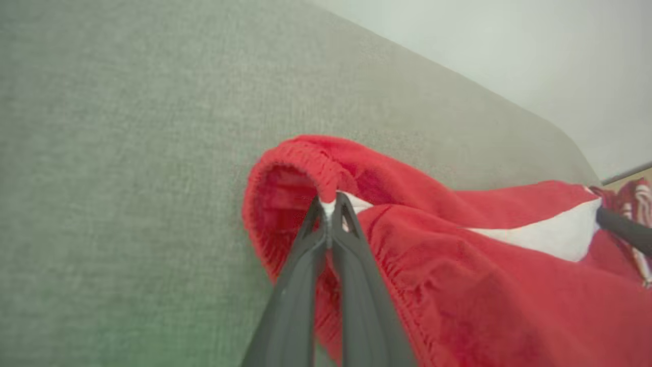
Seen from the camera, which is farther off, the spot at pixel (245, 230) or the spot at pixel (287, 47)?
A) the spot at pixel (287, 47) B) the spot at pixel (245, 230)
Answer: A
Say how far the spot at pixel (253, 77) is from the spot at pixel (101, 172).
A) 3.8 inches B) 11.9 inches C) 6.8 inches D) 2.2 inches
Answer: A
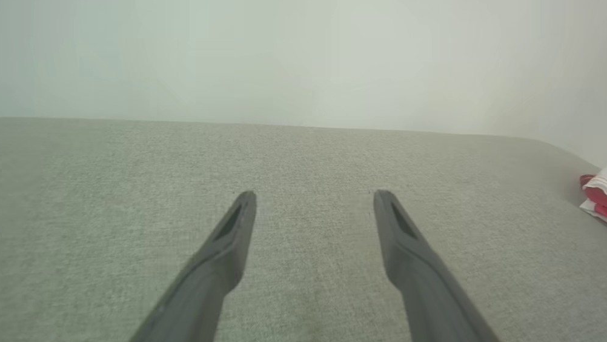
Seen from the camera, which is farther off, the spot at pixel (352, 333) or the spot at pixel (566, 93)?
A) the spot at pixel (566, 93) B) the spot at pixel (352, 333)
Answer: A
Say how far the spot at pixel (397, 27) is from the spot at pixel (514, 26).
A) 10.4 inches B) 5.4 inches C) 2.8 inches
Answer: A
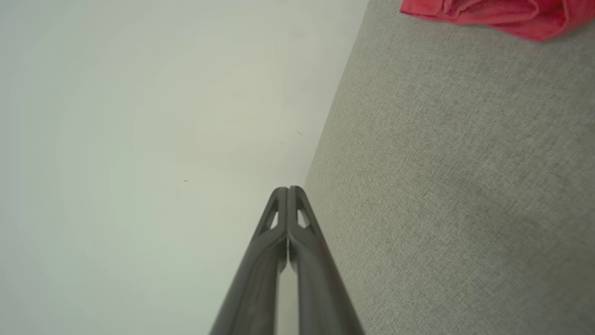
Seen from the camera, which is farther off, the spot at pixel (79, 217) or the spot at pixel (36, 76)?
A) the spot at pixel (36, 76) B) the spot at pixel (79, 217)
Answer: B
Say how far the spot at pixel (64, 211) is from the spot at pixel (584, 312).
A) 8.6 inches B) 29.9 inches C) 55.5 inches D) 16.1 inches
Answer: B
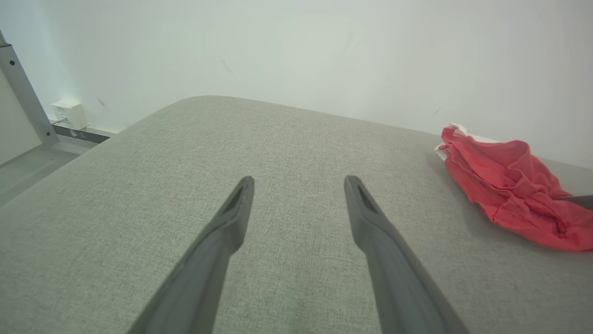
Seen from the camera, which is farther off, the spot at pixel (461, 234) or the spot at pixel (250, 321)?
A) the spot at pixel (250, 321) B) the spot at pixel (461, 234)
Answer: B
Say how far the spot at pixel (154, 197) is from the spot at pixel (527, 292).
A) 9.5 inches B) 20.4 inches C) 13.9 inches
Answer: C
